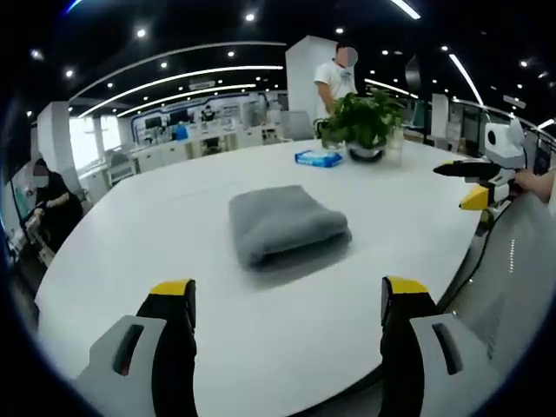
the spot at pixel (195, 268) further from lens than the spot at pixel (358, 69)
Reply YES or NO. NO
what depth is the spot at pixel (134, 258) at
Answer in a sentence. Relative to the camera, the spot at pixel (134, 258) sits at a depth of 25.5 cm.
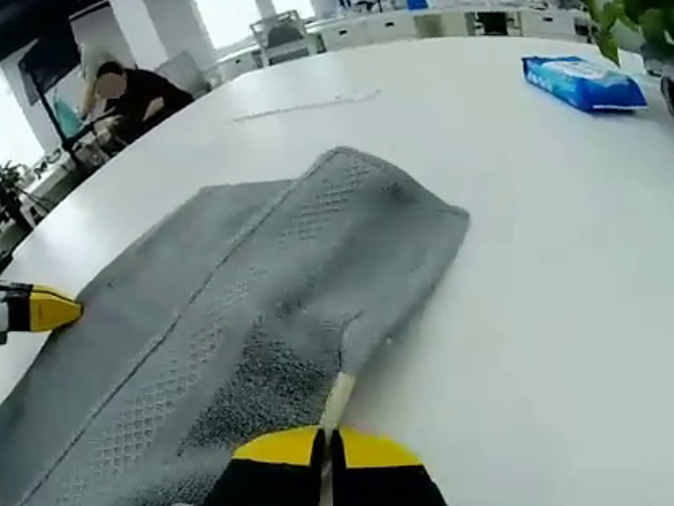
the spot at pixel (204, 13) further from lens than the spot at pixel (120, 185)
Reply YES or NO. YES
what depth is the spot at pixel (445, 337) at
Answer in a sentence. Relative to the camera, the spot at pixel (445, 337) sits at a depth of 14.7 cm.
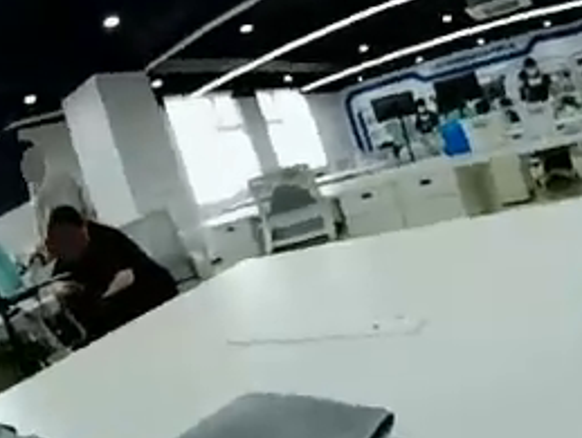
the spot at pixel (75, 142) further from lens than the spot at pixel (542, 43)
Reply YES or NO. NO
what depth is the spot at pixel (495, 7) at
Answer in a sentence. Relative to the camera, the spot at pixel (495, 7) sits at a depth of 539.5 cm.
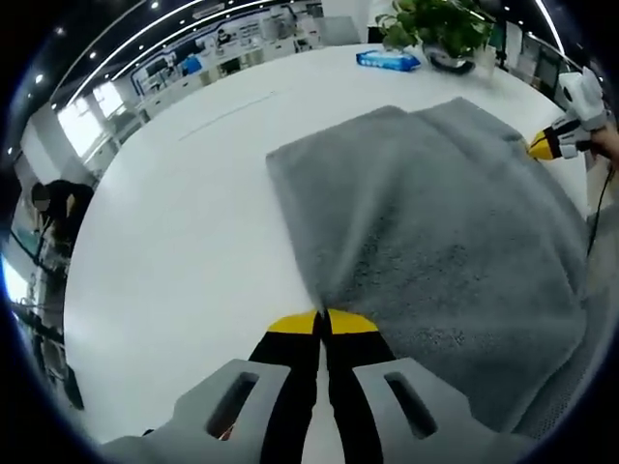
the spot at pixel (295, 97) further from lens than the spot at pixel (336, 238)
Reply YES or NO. YES
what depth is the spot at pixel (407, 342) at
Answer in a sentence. Relative to the camera, the spot at pixel (407, 342) sits at a depth of 9.9 cm.
